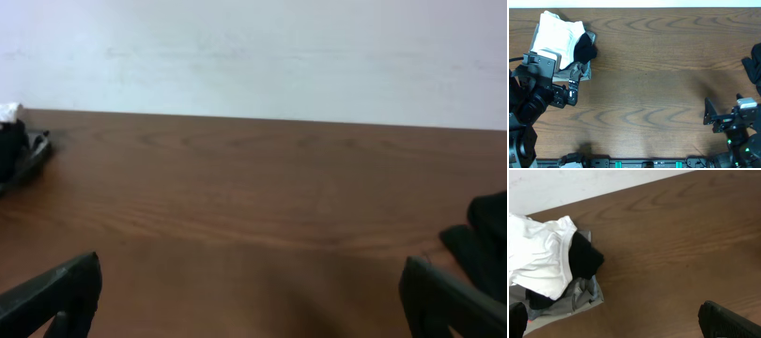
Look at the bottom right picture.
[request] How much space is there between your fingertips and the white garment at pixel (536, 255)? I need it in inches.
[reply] 15.2
